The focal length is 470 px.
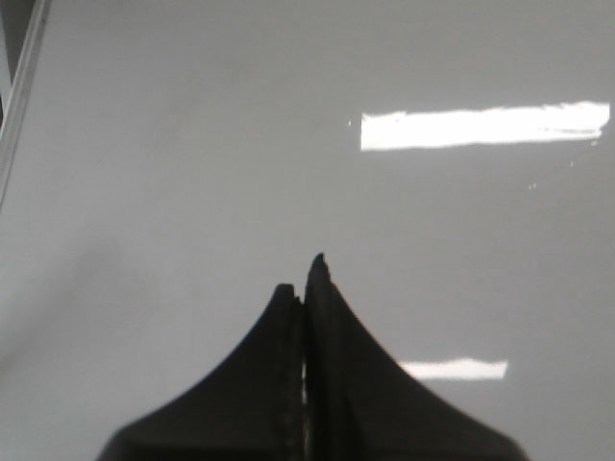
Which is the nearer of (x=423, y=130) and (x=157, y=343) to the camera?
(x=157, y=343)

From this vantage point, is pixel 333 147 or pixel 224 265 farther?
pixel 333 147

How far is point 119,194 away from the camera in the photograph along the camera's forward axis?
504 millimetres

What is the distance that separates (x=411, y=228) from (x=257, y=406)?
43.8 cm

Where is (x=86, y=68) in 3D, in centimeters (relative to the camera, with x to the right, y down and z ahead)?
(-26.4, -16.7, 56.3)

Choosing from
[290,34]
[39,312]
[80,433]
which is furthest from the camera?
[290,34]

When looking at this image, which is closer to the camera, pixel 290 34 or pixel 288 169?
pixel 288 169

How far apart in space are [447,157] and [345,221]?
0.131 metres

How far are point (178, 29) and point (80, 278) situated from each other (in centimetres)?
31.7

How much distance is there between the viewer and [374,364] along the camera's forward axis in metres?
0.084

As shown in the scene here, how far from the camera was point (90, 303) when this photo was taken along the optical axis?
0.466m

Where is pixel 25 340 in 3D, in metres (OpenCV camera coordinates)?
(-0.270, 0.126, 0.454)

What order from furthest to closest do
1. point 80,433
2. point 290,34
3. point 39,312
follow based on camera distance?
point 290,34 → point 39,312 → point 80,433

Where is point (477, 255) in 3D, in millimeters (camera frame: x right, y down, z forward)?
(170, 47, 478)

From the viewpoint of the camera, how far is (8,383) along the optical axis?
1.445ft

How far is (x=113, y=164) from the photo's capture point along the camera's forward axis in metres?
0.515

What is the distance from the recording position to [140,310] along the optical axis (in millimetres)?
463

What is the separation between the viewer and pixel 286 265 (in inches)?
18.81

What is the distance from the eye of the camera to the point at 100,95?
0.548 m

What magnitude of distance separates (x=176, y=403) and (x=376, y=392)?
3.0cm

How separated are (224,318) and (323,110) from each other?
0.249m

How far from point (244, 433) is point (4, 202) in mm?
546

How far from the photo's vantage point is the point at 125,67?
562 millimetres
